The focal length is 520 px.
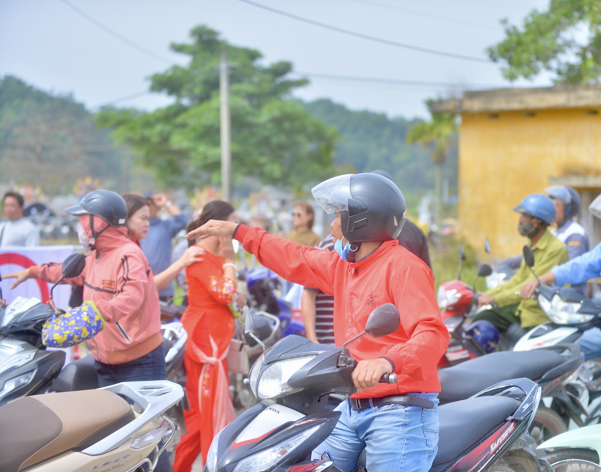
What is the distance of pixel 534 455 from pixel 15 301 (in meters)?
2.96

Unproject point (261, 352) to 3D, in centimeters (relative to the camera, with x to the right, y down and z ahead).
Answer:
(-37, 109, 489)

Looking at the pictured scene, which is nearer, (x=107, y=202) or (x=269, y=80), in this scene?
(x=107, y=202)

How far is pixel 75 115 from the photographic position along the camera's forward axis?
38.8 meters

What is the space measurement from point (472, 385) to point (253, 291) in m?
3.15

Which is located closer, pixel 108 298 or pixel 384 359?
pixel 384 359

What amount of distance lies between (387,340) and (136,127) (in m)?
35.3

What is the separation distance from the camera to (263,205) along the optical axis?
3750 centimetres

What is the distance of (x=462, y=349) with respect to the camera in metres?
4.57

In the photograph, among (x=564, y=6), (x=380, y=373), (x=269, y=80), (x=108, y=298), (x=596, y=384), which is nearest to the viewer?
(x=380, y=373)

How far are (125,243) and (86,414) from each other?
1.30 m

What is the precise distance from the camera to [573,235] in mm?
5379

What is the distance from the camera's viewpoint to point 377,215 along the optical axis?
215 cm

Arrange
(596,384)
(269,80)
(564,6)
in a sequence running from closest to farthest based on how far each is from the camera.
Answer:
(596,384), (564,6), (269,80)

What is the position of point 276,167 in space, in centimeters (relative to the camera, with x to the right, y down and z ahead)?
(-153, -447, 3400)

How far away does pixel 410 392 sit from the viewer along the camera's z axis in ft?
6.86

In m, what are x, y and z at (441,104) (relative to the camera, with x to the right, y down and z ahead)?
(3.58, -3.34, 13.23)

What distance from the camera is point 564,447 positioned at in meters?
2.94

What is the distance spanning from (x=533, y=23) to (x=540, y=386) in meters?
16.1

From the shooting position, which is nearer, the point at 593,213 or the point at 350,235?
the point at 350,235

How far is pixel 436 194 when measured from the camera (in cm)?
4531

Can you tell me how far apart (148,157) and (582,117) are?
2982 centimetres

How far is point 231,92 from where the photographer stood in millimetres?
34438
